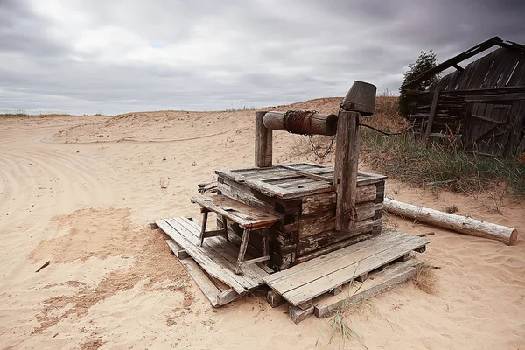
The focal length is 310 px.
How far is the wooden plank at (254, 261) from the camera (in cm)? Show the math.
Edges: (240, 264), (270, 257)
True size ~ 32.1 cm
Size in pixels = sqrt((270 - 240)**2 + (264 - 257)**2) = 31 px
Depth = focal length * true size / size in pixels = 310 * 32.1 / 31 = 321.0 cm
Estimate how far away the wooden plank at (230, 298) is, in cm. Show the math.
Edges: (218, 305), (243, 294)
True size ~ 26.4 cm
Size in pixels = sqrt((243 - 218)**2 + (305 - 294)**2) = 27 px
Depth = focal length * true size / size in pixels = 310 * 26.4 / 27 = 303.1 cm
